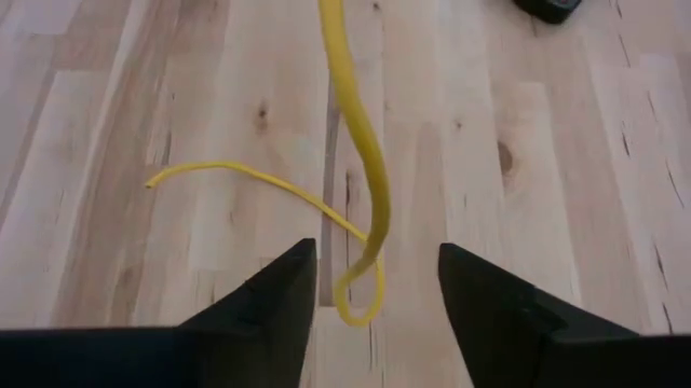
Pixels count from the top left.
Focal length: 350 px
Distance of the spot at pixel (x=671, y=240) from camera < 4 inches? No.
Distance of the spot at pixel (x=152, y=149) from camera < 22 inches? Yes.
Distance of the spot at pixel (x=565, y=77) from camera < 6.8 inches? No.
